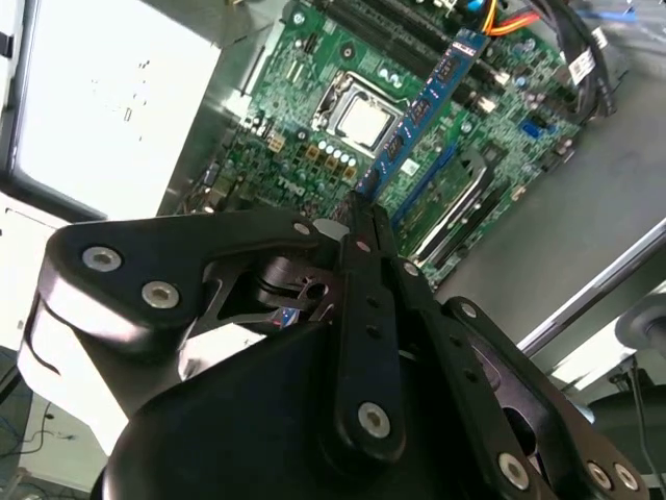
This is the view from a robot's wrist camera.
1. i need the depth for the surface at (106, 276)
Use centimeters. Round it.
7 cm, roughly.
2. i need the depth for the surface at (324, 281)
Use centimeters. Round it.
12 cm, roughly.
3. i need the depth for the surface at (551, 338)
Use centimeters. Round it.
25 cm, roughly.
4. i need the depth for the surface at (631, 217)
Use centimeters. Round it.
26 cm, roughly.
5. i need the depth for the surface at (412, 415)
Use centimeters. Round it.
8 cm, roughly.
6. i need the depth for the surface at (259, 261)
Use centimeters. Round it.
11 cm, roughly.
